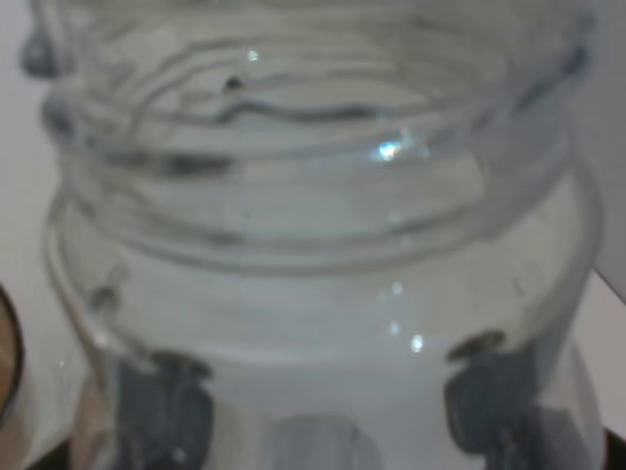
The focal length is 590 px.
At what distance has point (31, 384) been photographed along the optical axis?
228mm

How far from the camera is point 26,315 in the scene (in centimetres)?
23.8

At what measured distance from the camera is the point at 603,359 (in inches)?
13.73

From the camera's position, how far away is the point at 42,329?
0.24 m

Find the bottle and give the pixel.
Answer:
(313, 245)
